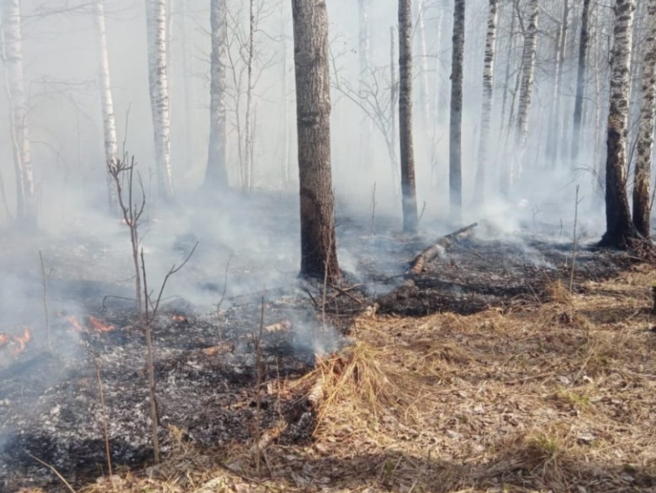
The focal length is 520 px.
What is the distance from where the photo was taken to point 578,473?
3.21 m

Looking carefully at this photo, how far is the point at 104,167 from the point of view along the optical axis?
19296 millimetres

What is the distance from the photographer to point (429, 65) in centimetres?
3147

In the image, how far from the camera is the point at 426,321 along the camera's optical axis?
601cm

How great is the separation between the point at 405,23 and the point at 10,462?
10292mm

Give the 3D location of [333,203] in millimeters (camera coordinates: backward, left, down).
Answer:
(-6694, -66, -550)

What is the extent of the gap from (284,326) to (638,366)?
338cm

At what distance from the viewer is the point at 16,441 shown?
351 cm

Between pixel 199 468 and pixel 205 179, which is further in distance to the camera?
pixel 205 179

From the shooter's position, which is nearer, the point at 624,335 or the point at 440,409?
the point at 440,409

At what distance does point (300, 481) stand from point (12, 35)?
11.2 m

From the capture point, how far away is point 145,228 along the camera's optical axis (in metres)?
11.2

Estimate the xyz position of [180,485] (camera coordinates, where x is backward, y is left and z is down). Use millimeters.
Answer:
(-3117, 904, 1462)

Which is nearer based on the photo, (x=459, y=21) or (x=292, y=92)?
(x=459, y=21)

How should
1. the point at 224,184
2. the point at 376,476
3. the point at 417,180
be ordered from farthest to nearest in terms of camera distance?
the point at 417,180
the point at 224,184
the point at 376,476

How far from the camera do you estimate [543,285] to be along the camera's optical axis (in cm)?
753

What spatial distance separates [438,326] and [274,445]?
9.13 ft

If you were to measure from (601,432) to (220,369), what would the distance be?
3066mm

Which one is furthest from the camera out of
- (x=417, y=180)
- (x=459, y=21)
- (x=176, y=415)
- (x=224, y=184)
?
(x=417, y=180)

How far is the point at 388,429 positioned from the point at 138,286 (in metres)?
2.06

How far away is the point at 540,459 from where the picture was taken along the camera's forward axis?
3313 mm

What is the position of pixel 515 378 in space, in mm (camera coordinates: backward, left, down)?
(-4579, -1644, 1163)

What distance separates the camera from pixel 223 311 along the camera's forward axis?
6228 mm
